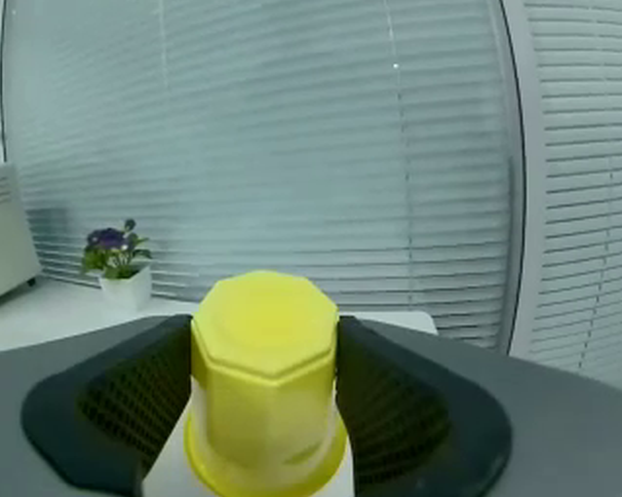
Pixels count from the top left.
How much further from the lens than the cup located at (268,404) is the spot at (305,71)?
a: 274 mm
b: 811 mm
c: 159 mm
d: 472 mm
a
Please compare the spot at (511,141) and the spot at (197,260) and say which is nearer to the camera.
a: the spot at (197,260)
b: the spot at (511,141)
b
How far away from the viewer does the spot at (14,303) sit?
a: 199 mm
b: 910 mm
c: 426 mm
c
